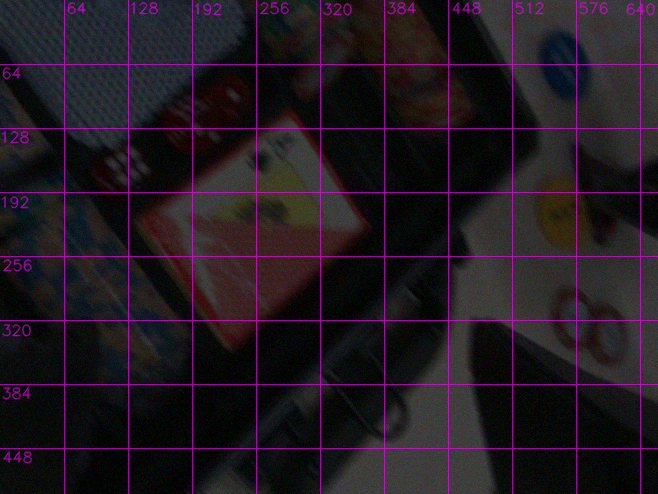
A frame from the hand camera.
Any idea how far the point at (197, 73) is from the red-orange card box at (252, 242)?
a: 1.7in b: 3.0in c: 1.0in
b
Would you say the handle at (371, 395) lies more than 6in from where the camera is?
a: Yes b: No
a
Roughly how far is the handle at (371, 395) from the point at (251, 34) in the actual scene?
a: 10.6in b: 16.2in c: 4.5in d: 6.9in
d
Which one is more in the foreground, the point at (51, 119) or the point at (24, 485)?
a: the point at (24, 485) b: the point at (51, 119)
a
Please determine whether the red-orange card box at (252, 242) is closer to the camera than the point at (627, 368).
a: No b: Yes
b
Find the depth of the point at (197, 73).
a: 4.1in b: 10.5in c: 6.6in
b
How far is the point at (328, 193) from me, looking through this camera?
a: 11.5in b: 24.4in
a
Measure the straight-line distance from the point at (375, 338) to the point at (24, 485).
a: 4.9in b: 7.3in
b
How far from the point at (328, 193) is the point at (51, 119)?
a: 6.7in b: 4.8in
b
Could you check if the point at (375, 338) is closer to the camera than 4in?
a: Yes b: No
b
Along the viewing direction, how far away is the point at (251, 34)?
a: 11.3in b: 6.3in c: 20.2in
a
